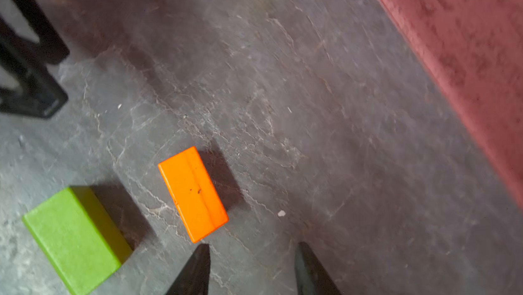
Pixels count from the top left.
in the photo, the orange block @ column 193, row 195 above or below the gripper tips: above
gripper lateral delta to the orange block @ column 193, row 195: 1.7 inches left
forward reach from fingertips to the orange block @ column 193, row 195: 2.3 inches
